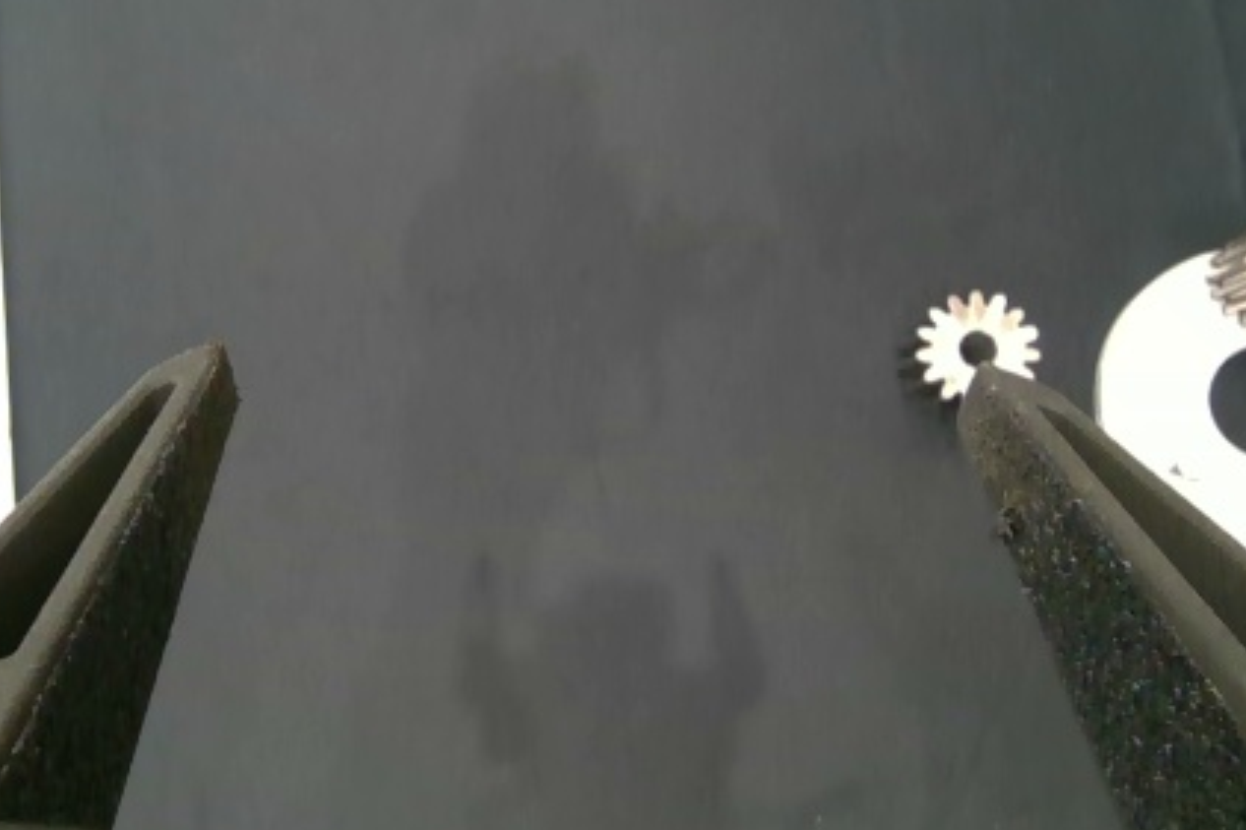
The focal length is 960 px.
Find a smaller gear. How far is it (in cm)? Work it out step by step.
Location: (975, 332)
Endpoints: (916, 357), (1030, 325)
Size in the image = sqrt((1030 - 916)^2 + (357 - 325)^2) = 118 px
Real size ≈ 4.9 cm
Distance from the camera = focal length * real size / size in the image = 960 * 4.9 / 118 = 39.9 cm
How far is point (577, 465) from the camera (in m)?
0.445
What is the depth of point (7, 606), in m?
0.086
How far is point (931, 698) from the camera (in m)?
0.418
